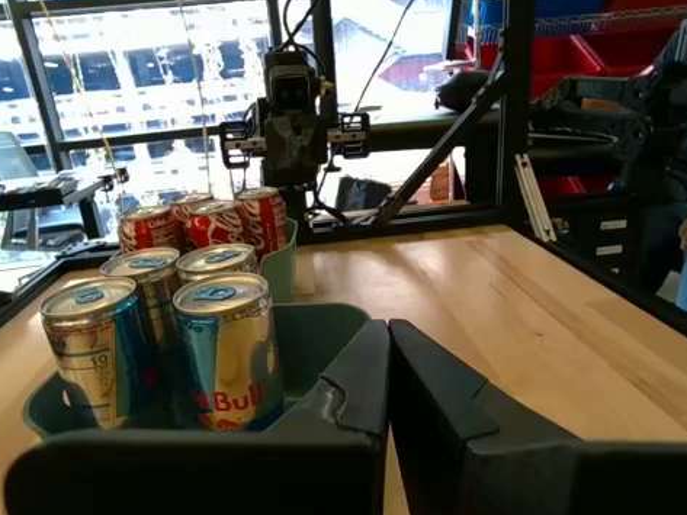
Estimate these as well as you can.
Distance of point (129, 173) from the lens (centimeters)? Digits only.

345.1

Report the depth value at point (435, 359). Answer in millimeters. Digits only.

82

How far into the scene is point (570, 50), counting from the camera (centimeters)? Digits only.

245.1

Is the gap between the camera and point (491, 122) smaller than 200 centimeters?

Yes

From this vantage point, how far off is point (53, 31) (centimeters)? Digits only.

321.1

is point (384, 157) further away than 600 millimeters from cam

Yes

